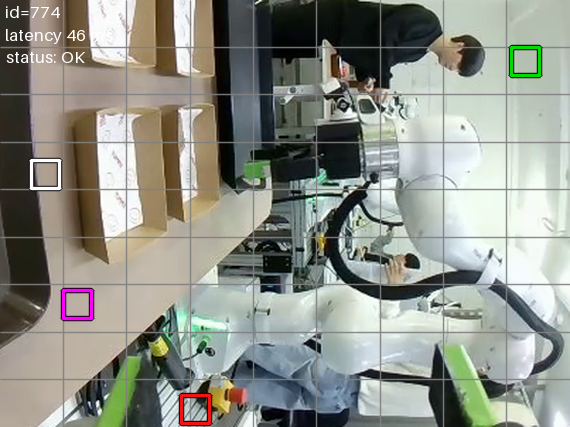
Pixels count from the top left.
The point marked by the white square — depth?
about 40.6 cm
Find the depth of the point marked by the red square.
about 109.1 cm
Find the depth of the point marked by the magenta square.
about 44.8 cm
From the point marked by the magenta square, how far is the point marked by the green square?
about 476.9 cm
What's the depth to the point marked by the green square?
about 426.9 cm
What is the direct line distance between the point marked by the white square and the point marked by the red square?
about 83.4 cm
